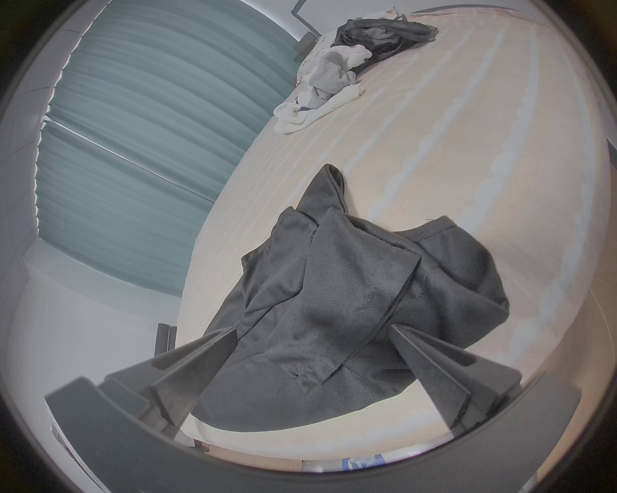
Is the spot at pixel (409, 184) nearer the camera than the spot at pixel (302, 250), or is it the reverse? Tell me briefly. Answer: Closer: the spot at pixel (409, 184)
What's the distance from my viewpoint to the spot at pixel (295, 104)? Tell me briefly. Answer: Maybe 376 mm.
Distance from the spot at pixel (416, 239) to the spot at pixel (274, 233)? Tell me briefly. Answer: Around 187 mm.
